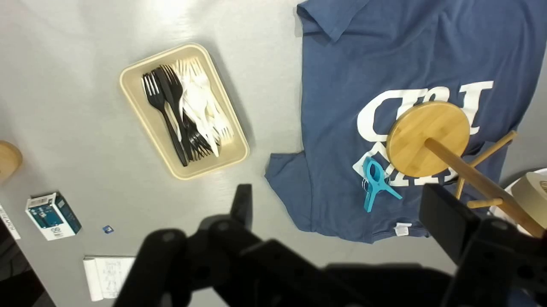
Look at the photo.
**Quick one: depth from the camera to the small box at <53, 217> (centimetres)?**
~64.2 cm.

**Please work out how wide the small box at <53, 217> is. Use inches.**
~2.9 in.

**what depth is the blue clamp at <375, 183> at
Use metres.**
~0.668 m.

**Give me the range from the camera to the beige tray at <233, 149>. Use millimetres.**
~602 mm.

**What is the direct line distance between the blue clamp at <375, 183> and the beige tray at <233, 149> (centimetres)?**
~31.0 cm.

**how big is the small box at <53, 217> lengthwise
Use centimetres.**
~10.3 cm.

